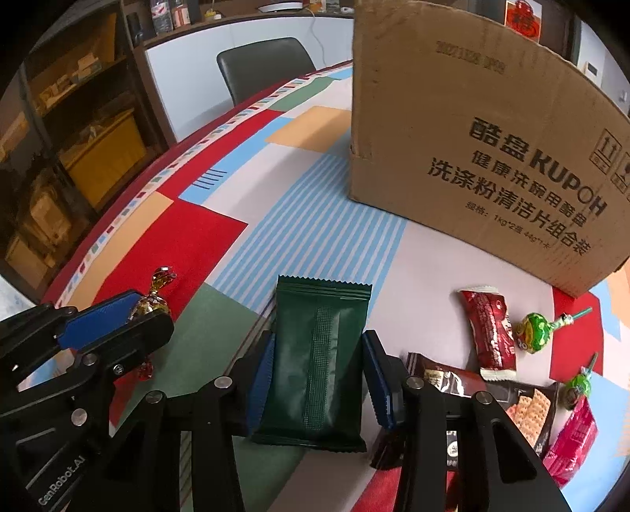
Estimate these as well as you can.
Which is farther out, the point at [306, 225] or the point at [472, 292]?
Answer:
point at [306, 225]
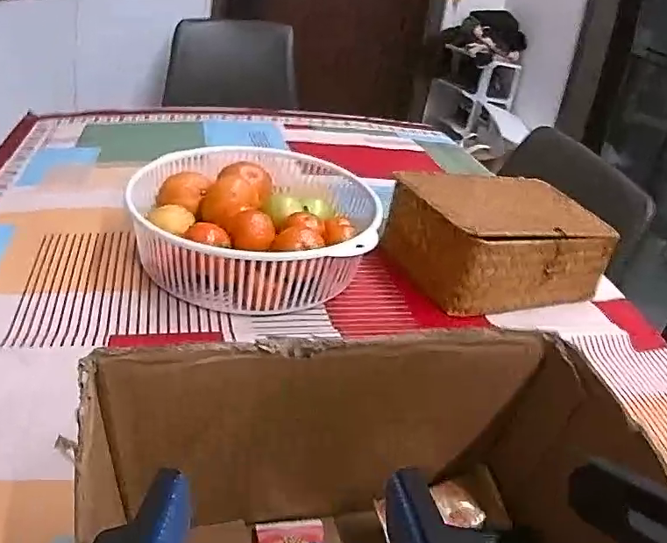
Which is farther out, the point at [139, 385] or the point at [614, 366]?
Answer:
point at [614, 366]
